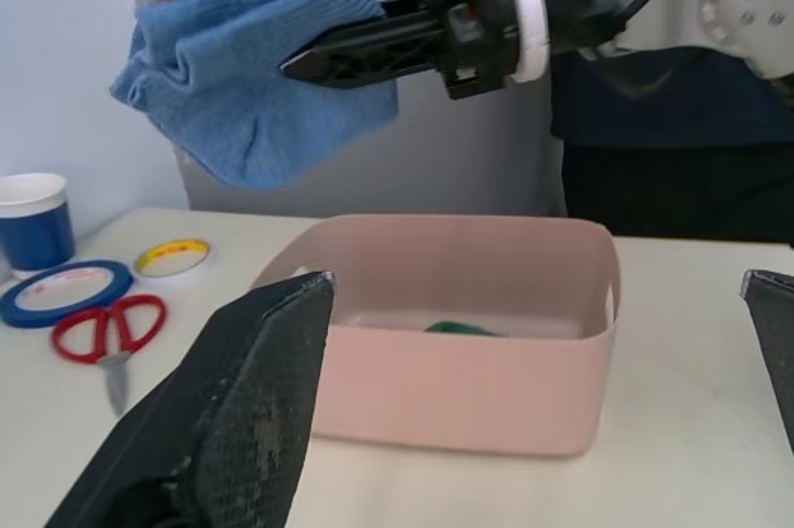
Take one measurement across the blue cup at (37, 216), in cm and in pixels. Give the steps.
True size ≈ 10.4 cm
Endpoints: (37, 173), (37, 270)
Apparent size = 270 - 173 = 97 px
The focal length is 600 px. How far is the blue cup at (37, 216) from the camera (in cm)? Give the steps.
Depth = focal length × true size / apparent size = 600 × 10.4 / 97 = 64.3 cm
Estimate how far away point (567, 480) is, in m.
0.350
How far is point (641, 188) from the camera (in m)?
0.838
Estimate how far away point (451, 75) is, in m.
0.270
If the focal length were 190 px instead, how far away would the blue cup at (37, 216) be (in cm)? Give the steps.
Depth = focal length × true size / apparent size = 190 × 10.4 / 97 = 20.4 cm
